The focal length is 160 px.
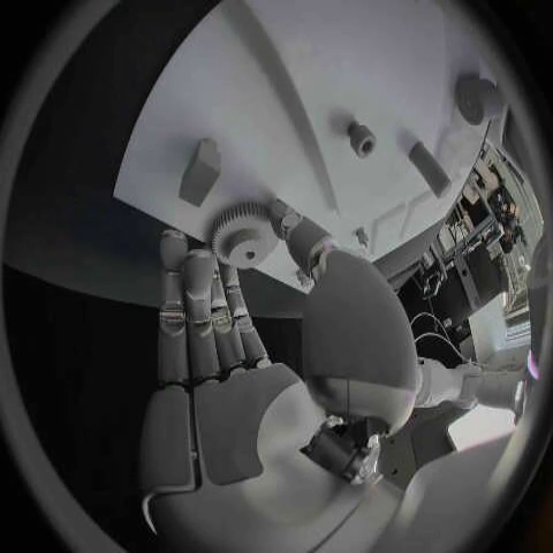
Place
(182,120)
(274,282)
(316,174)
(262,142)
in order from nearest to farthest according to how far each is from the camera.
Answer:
(182,120) < (262,142) < (316,174) < (274,282)

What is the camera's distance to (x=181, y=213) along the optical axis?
0.338ft

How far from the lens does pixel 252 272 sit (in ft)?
0.704

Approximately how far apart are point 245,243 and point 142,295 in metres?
0.189

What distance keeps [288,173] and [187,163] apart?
68 millimetres

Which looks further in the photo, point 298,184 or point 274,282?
point 274,282

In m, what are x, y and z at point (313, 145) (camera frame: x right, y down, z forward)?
(0.028, -0.069, 0.087)

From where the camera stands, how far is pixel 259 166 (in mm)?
93

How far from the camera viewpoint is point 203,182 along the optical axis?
0.064 metres

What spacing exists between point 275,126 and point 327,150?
33 millimetres

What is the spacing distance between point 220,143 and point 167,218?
64mm

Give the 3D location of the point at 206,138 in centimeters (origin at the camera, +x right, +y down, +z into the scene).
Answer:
(-3.6, -6.2, 6.9)

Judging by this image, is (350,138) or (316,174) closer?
(350,138)

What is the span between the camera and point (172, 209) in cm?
9.7

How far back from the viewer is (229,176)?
0.093 m

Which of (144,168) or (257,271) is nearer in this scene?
(144,168)

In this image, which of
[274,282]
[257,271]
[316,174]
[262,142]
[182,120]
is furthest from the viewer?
[274,282]

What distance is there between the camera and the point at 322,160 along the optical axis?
0.097 meters

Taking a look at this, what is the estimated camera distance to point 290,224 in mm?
97

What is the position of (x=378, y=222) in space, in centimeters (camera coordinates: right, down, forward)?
(14.3, -5.7, 17.5)

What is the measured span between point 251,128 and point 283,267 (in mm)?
161

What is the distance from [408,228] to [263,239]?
278mm

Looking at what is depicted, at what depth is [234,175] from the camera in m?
0.093
